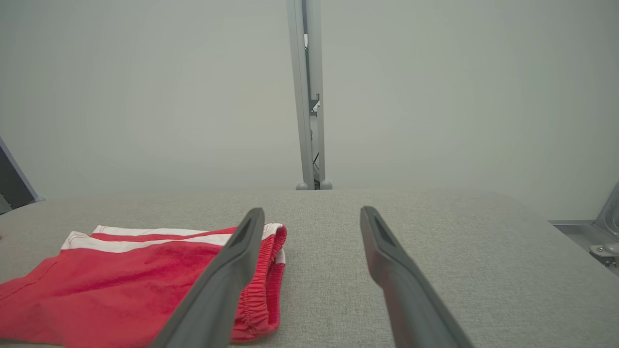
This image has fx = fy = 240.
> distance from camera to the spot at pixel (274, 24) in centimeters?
57.1
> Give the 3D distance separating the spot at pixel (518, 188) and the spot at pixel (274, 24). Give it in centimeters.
84.9
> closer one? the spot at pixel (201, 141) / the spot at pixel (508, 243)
spot at pixel (508, 243)
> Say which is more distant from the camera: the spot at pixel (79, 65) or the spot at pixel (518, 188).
spot at pixel (518, 188)
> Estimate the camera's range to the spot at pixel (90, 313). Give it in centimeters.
21.4
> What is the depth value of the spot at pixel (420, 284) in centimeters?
6.7
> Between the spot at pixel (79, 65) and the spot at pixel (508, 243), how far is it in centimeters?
102.1
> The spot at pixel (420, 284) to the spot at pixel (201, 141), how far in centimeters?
75.6
